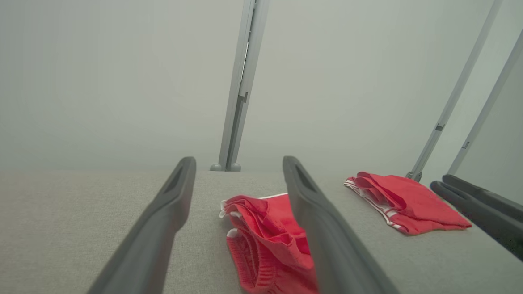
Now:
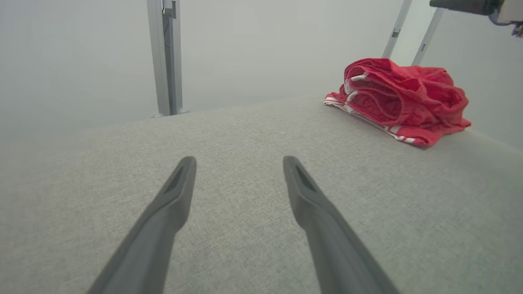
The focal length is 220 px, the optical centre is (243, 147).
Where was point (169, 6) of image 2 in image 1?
[242, 94]
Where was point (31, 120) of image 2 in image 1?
[137, 153]
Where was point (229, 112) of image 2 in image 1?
[269, 178]
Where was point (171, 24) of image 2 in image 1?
[242, 106]
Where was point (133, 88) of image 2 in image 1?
[206, 143]
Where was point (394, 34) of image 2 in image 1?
[438, 128]
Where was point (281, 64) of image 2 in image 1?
[322, 141]
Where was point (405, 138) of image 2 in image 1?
[393, 224]
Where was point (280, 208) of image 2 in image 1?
hidden
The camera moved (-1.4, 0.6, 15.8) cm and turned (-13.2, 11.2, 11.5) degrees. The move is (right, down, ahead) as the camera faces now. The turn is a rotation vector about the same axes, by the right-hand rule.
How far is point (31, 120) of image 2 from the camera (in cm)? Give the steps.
In image 1: (137, 153)
Lens distortion: too large to triangulate
Estimated depth ≈ 44.7 cm
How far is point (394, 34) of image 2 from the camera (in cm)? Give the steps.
In image 1: (438, 128)
Lens distortion: too large to triangulate
Estimated depth ≈ 100.3 cm
